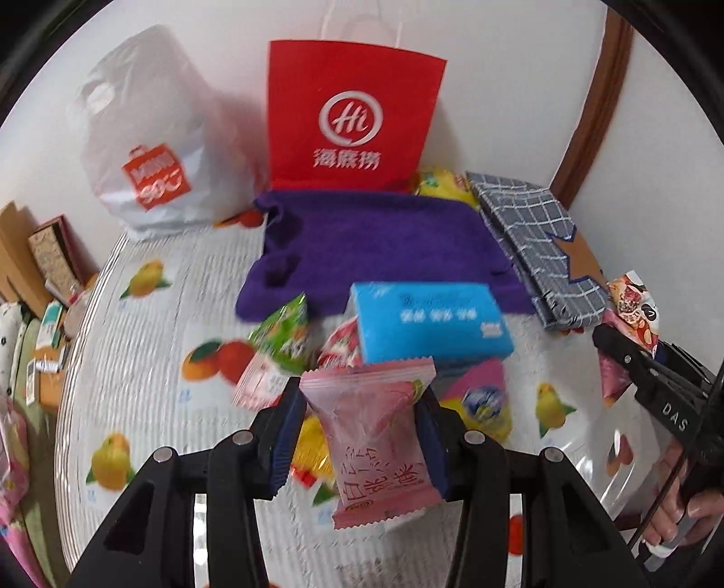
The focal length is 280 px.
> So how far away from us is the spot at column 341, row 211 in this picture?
Roughly 16.2 inches.
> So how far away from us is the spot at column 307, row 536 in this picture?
Roughly 6.7 inches.
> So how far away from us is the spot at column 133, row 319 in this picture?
Roughly 10.3 inches.
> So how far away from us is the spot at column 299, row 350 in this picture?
Roughly 9.0 inches.
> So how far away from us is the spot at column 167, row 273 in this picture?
Roughly 12.1 inches.
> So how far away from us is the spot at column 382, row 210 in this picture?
Roughly 16.7 inches.
